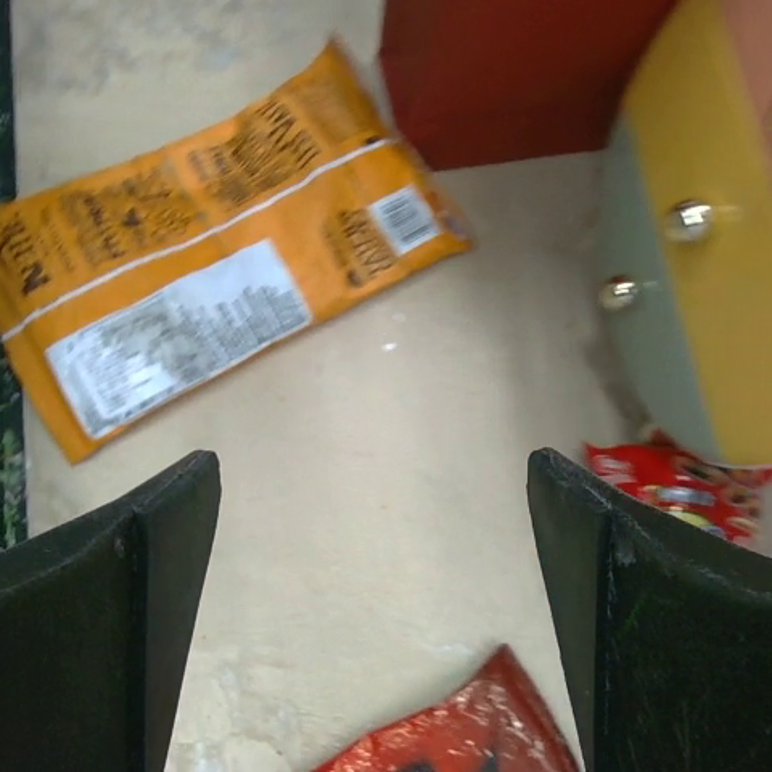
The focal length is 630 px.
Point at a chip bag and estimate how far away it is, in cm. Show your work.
Position in the image: (135, 280)
Endpoints: (5, 347), (392, 135)
Apparent span = √((392 − 5)² + (347 − 135)²) = 441 px
Real span ≈ 28.1 cm
Distance = focal length × real span / apparent span = 630 × 28.1 / 441 = 40.1 cm
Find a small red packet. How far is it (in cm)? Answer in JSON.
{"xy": [492, 727], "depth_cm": 33.3}
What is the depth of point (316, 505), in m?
0.38
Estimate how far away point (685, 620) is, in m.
0.07
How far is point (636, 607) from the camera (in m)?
0.09
